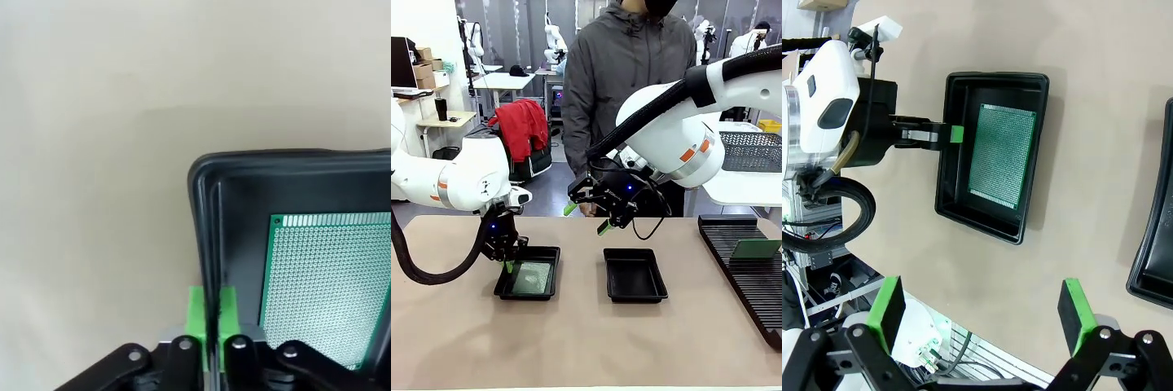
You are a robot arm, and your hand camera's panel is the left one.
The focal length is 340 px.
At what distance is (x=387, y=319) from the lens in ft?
0.587

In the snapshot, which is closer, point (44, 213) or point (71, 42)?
point (71, 42)

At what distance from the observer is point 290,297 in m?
0.168

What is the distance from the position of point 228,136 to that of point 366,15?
86 millimetres

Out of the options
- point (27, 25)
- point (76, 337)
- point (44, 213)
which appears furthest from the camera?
point (76, 337)

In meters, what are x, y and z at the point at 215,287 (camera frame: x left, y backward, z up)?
(-0.008, -0.126, -0.036)

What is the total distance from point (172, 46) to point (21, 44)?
6.7cm

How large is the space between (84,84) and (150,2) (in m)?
0.044

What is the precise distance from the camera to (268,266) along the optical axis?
0.528 feet

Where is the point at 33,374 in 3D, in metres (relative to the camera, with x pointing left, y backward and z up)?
(0.112, -0.187, -0.121)

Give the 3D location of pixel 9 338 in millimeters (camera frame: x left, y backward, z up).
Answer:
(119, -175, -89)

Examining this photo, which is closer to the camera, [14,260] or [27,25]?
[27,25]

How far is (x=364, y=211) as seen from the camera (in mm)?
153

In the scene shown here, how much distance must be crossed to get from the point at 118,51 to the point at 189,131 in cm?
4.5

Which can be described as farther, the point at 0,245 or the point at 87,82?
the point at 0,245

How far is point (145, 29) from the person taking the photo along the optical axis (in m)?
0.123

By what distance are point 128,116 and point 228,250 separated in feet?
0.251

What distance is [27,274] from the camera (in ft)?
0.522

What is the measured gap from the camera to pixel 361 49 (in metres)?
0.127

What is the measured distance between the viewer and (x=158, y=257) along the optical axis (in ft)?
0.518

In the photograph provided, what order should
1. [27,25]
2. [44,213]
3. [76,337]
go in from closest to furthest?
[27,25]
[44,213]
[76,337]

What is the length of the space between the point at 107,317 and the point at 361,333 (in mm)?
156

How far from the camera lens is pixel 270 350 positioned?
0.334 feet
